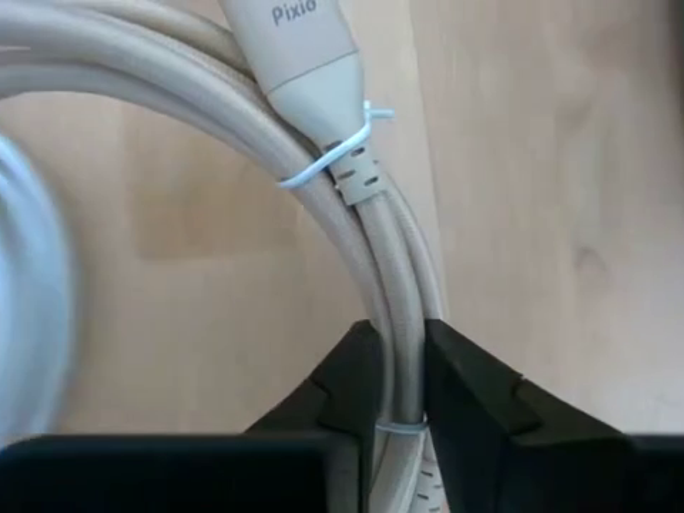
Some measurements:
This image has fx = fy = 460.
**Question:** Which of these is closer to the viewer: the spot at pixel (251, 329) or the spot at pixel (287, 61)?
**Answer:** The spot at pixel (287, 61)

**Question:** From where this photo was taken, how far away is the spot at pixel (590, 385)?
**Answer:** About 159 millimetres

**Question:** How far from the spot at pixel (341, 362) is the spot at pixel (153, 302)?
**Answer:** About 84 millimetres

